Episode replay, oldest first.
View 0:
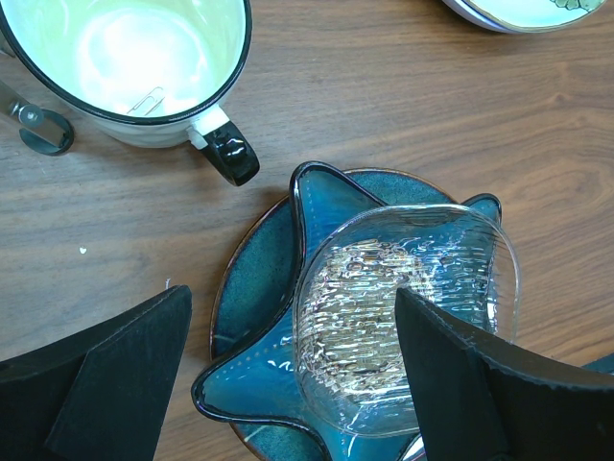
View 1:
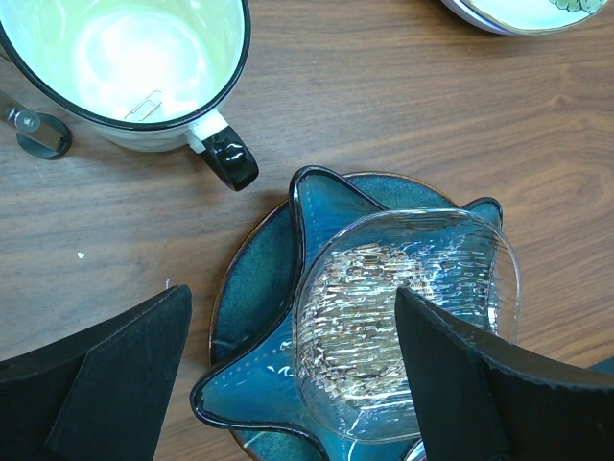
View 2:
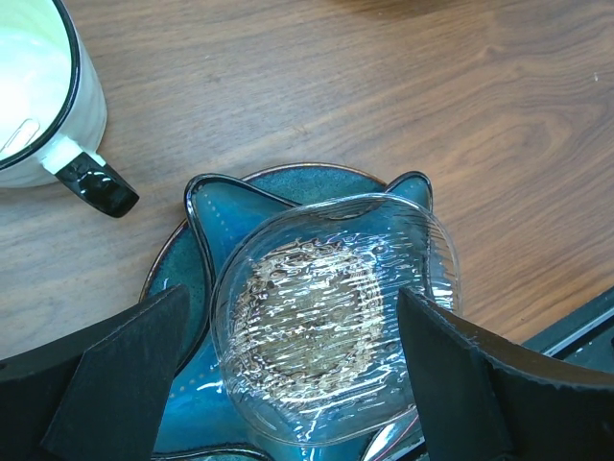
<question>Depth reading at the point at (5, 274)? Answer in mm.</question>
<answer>200 millimetres</answer>
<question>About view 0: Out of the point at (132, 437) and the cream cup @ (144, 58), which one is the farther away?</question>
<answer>the cream cup @ (144, 58)</answer>
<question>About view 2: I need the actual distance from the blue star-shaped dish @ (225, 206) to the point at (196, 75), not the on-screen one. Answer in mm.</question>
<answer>96 millimetres</answer>
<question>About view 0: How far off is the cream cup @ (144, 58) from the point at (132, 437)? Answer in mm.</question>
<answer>195 millimetres</answer>
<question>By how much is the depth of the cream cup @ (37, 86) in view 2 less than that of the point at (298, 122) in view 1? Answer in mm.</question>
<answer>55 millimetres</answer>
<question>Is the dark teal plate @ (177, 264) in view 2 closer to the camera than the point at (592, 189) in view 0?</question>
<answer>yep</answer>
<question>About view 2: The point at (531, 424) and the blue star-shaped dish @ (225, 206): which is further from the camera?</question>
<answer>the blue star-shaped dish @ (225, 206)</answer>
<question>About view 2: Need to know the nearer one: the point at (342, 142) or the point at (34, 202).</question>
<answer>the point at (34, 202)</answer>
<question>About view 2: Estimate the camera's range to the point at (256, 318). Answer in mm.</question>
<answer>216 millimetres</answer>
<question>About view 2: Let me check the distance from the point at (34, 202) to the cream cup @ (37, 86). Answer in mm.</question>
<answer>61 millimetres</answer>
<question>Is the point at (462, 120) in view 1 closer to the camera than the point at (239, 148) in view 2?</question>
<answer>nope</answer>
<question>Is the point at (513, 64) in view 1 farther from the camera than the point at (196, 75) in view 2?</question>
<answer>yep</answer>
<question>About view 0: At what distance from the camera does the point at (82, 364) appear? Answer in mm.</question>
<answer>77 millimetres</answer>
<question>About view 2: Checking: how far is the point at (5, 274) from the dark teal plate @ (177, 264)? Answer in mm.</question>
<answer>92 millimetres</answer>
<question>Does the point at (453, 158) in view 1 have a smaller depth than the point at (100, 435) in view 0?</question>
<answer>nope</answer>
